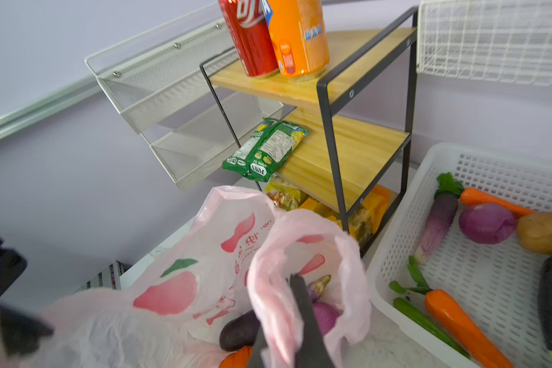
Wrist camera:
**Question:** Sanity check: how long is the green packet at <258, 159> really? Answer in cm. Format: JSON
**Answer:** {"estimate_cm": 14.3}

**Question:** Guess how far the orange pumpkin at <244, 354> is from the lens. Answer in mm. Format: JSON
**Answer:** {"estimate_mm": 254}

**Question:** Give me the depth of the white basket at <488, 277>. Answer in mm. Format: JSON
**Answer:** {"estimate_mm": 372}

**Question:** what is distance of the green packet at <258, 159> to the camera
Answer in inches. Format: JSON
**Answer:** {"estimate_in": 17.2}

